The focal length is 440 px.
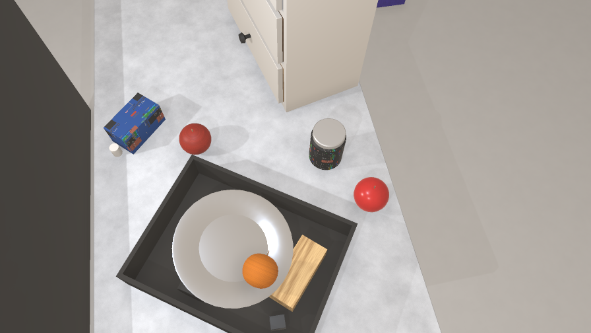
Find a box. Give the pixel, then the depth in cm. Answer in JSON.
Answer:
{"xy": [134, 123], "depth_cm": 104.3}

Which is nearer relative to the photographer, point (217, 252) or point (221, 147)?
point (217, 252)

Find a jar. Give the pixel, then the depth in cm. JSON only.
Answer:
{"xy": [327, 143], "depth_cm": 97.1}

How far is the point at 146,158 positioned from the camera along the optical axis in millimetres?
1075

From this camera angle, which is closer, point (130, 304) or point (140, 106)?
point (130, 304)

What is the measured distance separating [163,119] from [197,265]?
41.6 cm

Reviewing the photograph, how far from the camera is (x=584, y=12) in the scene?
2.397 metres

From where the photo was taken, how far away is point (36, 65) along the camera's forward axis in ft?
5.107

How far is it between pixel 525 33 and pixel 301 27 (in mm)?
1907

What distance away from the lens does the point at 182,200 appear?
3.360 ft

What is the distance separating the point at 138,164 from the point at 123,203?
10.3 centimetres

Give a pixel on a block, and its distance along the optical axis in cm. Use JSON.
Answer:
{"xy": [277, 322], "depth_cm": 89.1}

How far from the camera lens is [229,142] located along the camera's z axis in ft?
3.610

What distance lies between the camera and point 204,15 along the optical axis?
4.227ft

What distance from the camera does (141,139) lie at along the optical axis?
1076 mm

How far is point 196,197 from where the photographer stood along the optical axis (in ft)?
3.376

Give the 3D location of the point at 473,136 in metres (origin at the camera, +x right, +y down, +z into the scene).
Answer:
(0.820, -0.138, 2.031)

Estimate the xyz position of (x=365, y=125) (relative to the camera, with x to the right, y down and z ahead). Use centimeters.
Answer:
(18.0, -10.4, 113.0)

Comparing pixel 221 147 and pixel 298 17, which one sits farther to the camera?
pixel 221 147

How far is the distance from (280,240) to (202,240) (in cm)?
16.2
